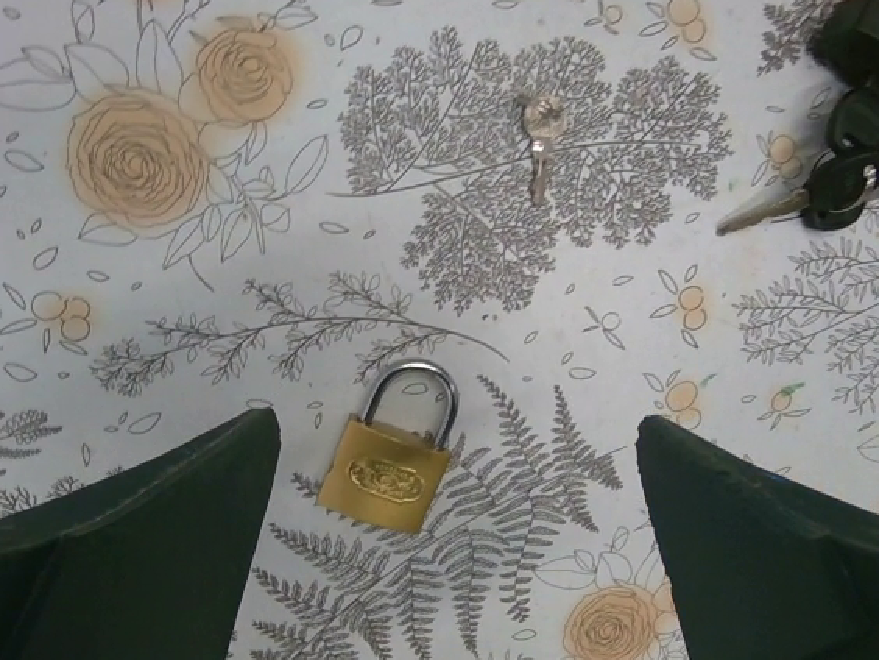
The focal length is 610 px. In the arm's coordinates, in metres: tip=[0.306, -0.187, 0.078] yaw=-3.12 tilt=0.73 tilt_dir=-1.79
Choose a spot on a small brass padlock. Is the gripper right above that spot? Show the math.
Small brass padlock: pixel (382, 481)
Going straight down, the gripper lands at: (421, 377)
Gap right in the image ≈ -0.015 m
Gap up in the image ≈ -0.032 m
Image right, in the arm's axes = (cos(yaw), sin(yaw)) = (cos(-3.12), sin(-3.12)) = (-1.000, -0.022)
Image up, in the arm's axes = (-sin(yaw), cos(yaw)) = (0.022, -1.000)
Move = gap right · image right + gap up · image up = -0.015 · (-1.000, -0.022) + (-0.032) · (0.022, -1.000) = (0.014, 0.032) m
Goal = tip + move = (0.306, -0.187) + (0.014, 0.032) = (0.320, -0.155) m
Distance to move = √(0.014² + 0.032²) = 0.035 m
Lined up (within 0.02 m)? 0.035 ≥ 0.02, so no
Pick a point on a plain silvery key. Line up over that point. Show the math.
Plain silvery key: pixel (544, 117)
Going straight down, the gripper lands at: (421, 377)
Gap right in the image ≈ 0.040 m
Gap up in the image ≈ 0.085 m
Image right, in the arm's axes = (cos(yaw), sin(yaw)) = (cos(-3.12), sin(-3.12)) = (-1.000, -0.022)
Image up, in the arm's axes = (-sin(yaw), cos(yaw)) = (0.022, -1.000)
Move = gap right · image right + gap up · image up = 0.040 · (-1.000, -0.022) + 0.085 · (0.022, -1.000) = (-0.038, -0.086) m
Goal = tip + move = (0.306, -0.187) + (-0.038, -0.086) = (0.268, -0.273) m
Distance to move = √((-0.038)² + (-0.086)²) = 0.094 m
Lined up before the move (within 0.02 m)? 0.094 ≥ 0.02, so no
